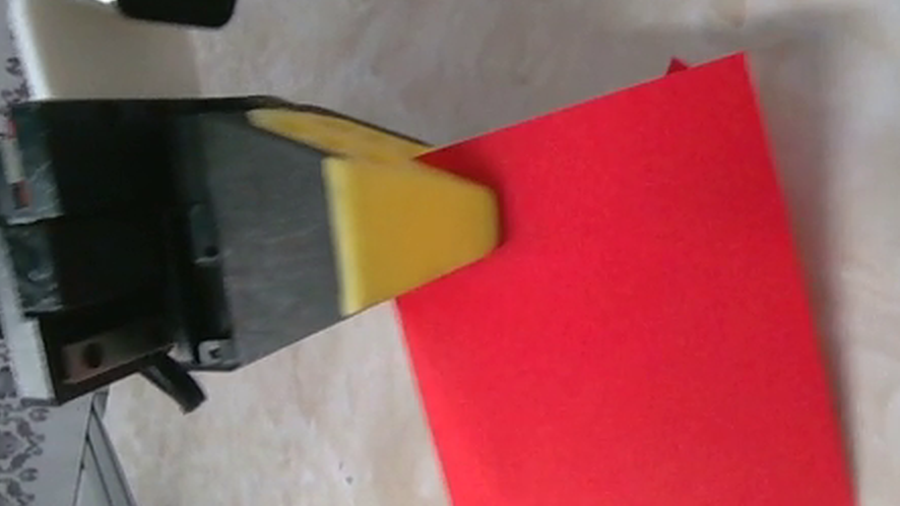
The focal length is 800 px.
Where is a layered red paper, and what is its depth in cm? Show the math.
Location: (622, 383)
Edge pixels: (445, 473), (827, 382)
Apparent span = sqrt((827 - 445)^2 + (473 - 382)^2) = 393 px
Real span: about 9.5 cm
Depth = focal length * real span / apparent span = 800 * 9.5 / 393 = 19.3 cm
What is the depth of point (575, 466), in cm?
18.6
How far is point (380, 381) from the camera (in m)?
0.321
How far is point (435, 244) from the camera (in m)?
0.180
